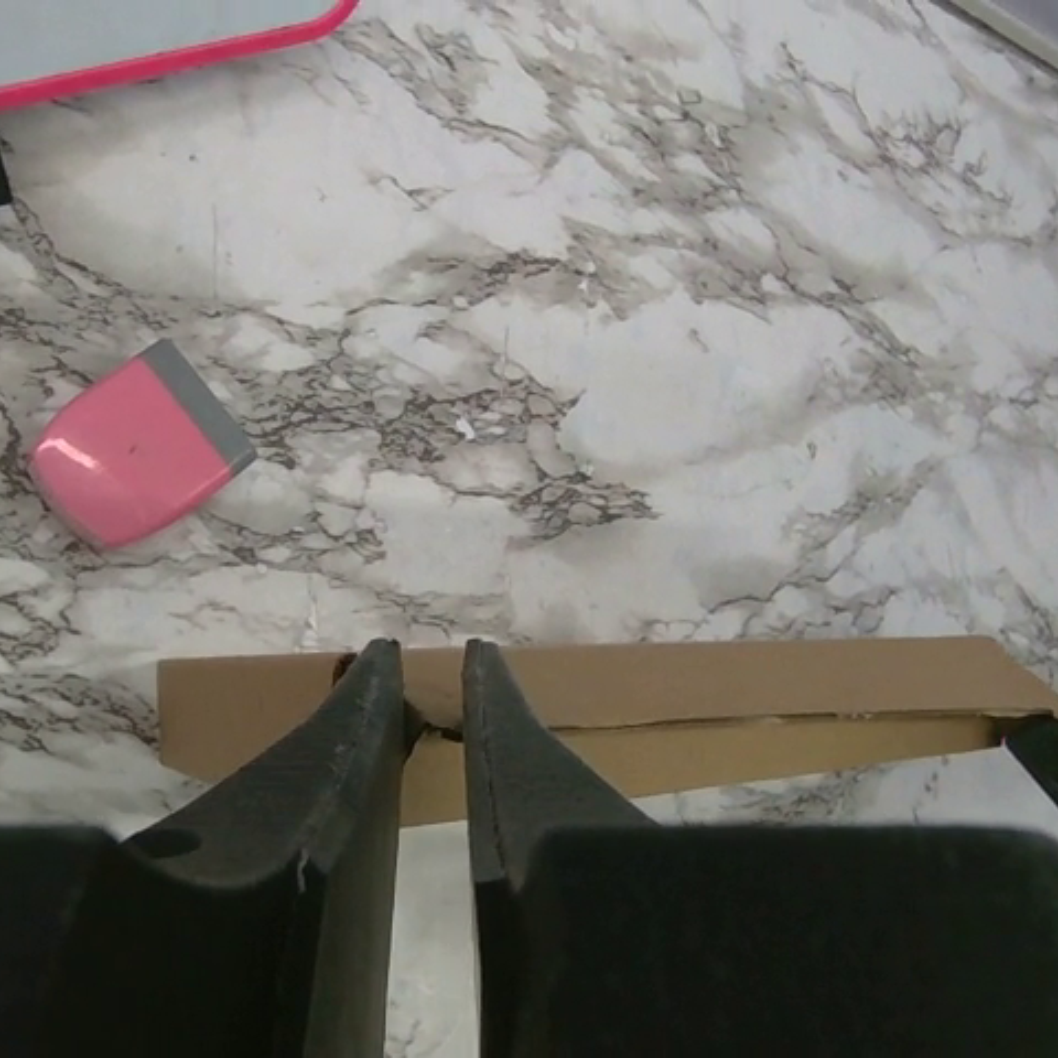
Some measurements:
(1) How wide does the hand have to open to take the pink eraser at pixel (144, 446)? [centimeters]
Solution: approximately 5.4 cm
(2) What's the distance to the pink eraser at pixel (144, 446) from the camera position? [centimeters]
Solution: approximately 26.1 cm
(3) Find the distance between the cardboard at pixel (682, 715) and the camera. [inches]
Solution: approximately 7.4 in
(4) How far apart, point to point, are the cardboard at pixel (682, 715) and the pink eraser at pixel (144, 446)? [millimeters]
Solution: approximately 162 mm
